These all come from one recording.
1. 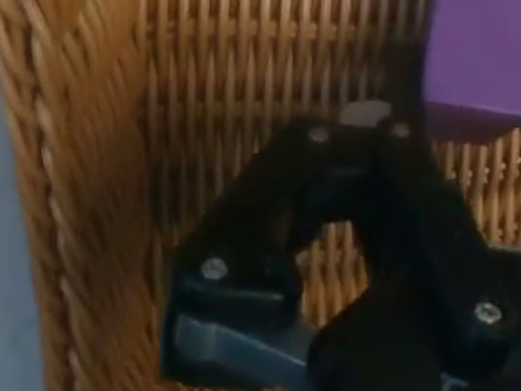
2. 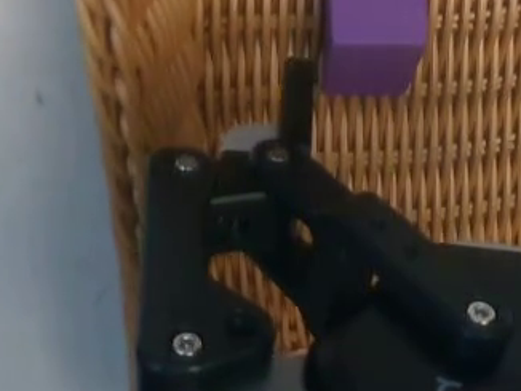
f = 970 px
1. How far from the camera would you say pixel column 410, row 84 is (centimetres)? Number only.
33.9
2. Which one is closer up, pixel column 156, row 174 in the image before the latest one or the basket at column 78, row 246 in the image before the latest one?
basket at column 78, row 246 in the image before the latest one
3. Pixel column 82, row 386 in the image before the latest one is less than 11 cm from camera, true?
no
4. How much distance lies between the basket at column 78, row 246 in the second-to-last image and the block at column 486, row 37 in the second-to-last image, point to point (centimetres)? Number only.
11.0
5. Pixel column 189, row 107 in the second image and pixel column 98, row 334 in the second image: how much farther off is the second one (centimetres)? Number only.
7.4
